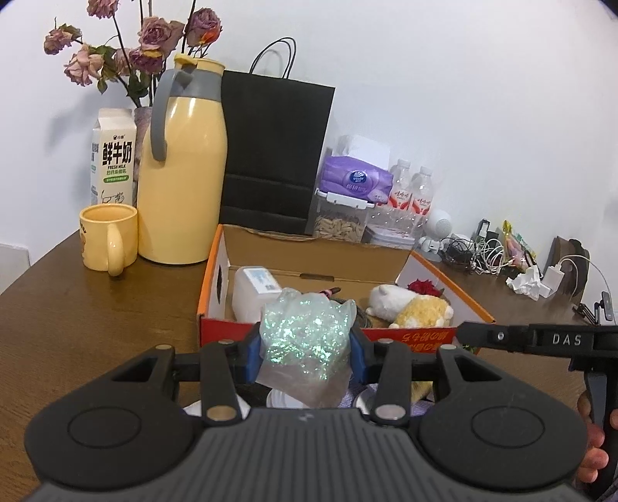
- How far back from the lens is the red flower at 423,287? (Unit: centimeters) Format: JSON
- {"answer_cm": 41.2}
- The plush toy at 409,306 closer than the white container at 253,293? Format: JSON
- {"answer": false}
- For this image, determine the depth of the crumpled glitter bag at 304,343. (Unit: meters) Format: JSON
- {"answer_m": 0.129}
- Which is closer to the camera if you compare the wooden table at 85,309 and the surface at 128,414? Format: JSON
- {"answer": "surface at 128,414"}
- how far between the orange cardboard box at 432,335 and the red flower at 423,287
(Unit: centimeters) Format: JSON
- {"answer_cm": 15.8}
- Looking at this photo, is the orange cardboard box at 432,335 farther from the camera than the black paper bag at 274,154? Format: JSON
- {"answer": false}
